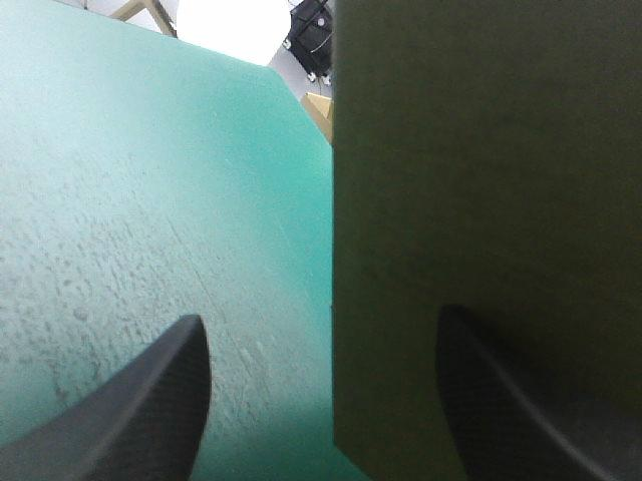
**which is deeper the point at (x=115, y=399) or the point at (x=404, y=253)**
The point at (x=404, y=253)

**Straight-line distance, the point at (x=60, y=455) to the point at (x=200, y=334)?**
45 mm

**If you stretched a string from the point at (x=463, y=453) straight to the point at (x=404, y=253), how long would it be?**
47 mm

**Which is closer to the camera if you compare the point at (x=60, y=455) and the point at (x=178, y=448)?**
The point at (x=60, y=455)

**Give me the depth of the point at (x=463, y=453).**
104 mm

